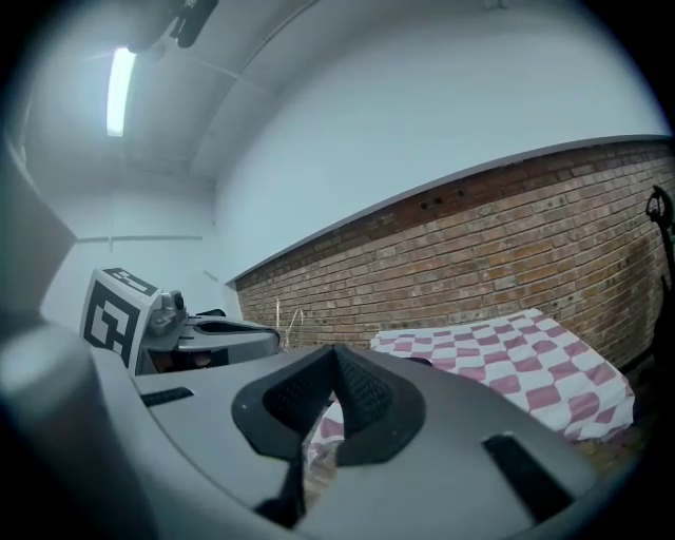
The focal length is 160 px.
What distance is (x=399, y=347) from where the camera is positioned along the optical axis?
656mm

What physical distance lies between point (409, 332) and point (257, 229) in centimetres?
138.7

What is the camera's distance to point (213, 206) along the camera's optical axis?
2.039 meters

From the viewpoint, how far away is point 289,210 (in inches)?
41.42

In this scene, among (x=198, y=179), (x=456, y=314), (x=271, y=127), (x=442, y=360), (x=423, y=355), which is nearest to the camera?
(x=442, y=360)

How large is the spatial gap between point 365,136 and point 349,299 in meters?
0.951

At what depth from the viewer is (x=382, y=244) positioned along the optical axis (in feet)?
2.824

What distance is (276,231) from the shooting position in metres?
1.145

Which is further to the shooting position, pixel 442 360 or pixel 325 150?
pixel 325 150

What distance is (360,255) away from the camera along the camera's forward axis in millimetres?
941

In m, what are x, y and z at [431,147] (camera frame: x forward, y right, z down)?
(0.547, 0.416, -0.541)

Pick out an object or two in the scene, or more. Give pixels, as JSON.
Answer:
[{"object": "glasses", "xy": [286, 339]}]

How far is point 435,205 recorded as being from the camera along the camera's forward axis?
27.11 inches

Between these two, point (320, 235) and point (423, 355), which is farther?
point (320, 235)

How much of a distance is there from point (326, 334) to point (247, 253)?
3.513 ft

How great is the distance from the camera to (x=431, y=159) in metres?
0.558

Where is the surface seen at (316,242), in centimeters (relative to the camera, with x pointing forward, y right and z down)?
(111.5, -15.1, -19.0)

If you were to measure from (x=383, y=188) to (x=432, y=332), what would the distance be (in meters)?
0.739
